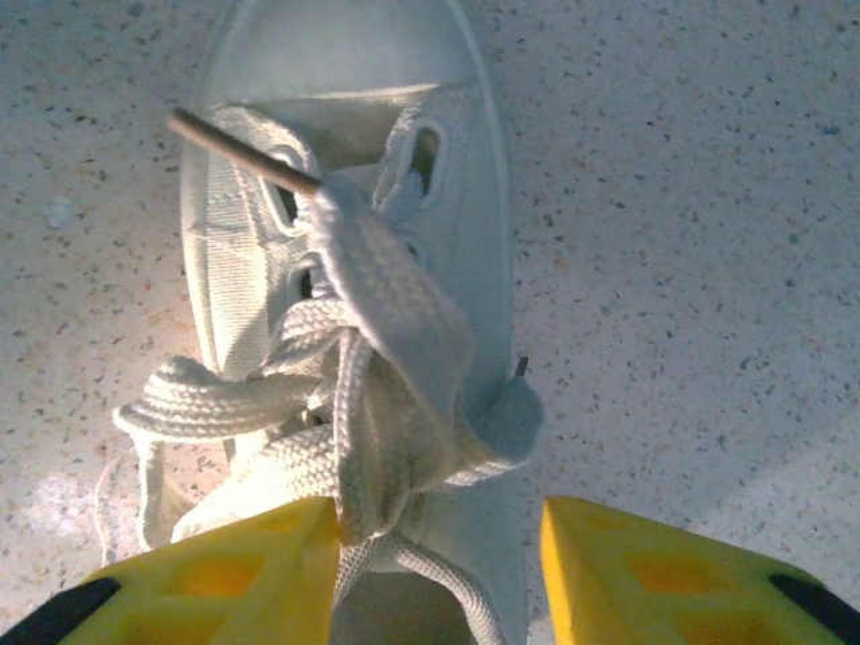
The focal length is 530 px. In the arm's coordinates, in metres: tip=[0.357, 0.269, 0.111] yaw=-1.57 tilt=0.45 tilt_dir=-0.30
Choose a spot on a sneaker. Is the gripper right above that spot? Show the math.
Sneaker: at (354, 383)
Spot straight below the gripper: (426, 486)
Error right in the picture ≈ -0.015 m
Error up in the picture ≈ 0.025 m
Picture right, in the arm's axes = (cos(yaw), sin(yaw)) = (cos(-1.57), sin(-1.57)) = (0.001, -1.000)
Picture up, in the arm's axes = (-sin(yaw), cos(yaw)) = (1.000, 0.001)
Move = error right · picture right + error up · picture up = -0.015 · (0.001, -1.000) + 0.025 · (1.000, 0.001) = (0.025, 0.015) m
Goal = tip + move = (0.357, 0.269) + (0.025, 0.015) = (0.382, 0.284) m
Length of the move = √(0.025² + 0.015²) = 0.029 m
Lined up (within 0.02 m)? 0.029 ≥ 0.02, so no
